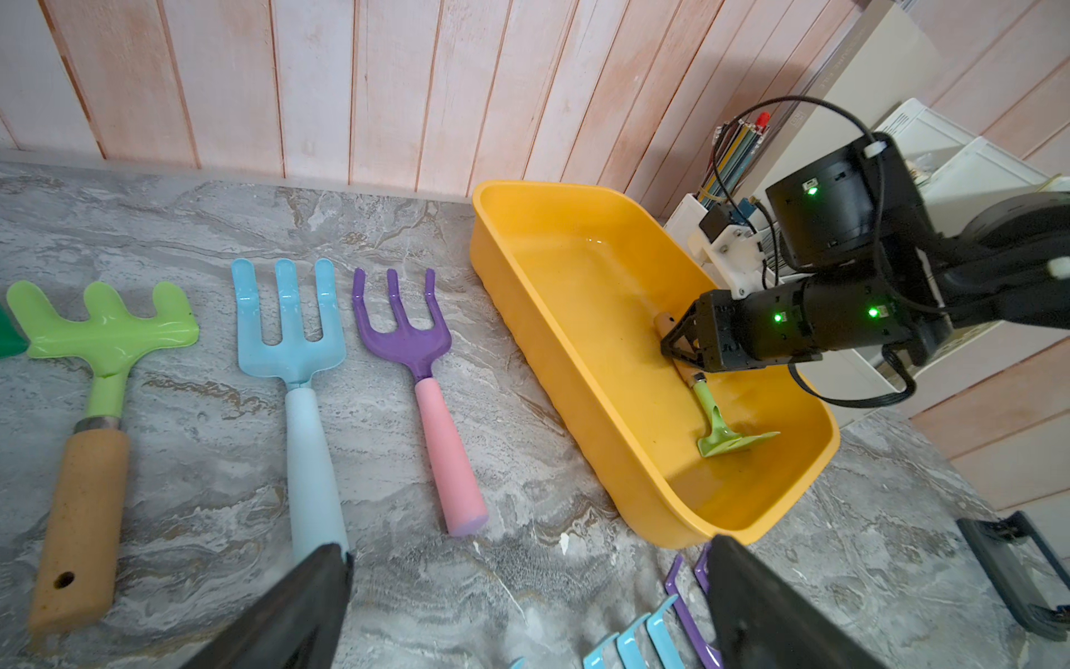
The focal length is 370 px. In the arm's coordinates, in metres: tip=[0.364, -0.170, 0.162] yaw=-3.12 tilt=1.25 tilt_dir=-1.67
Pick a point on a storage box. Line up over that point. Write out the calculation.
Storage box: at (584, 255)
Spot straight below the gripper: (429, 643)
Error right in the picture ~ 0.124 m
Error up in the picture ~ 0.364 m
Picture right, in the arm's axes = (cos(yaw), sin(yaw)) = (cos(-3.12), sin(-3.12)) = (-1.000, -0.022)
Picture up, in the arm's axes = (-sin(yaw), cos(yaw)) = (0.022, -1.000)
Move = error right * picture right + error up * picture up = 0.124 * (-1.000, -0.022) + 0.364 * (0.022, -1.000) = (-0.116, -0.367) m
Goal = tip + move = (0.364, -0.170) + (-0.116, -0.367) = (0.248, -0.537) m
Length of the move = sqrt((-0.116)**2 + (-0.367)**2) = 0.385 m
Lined up to begin with (within 0.02 m)? 0.385 >= 0.02, so no
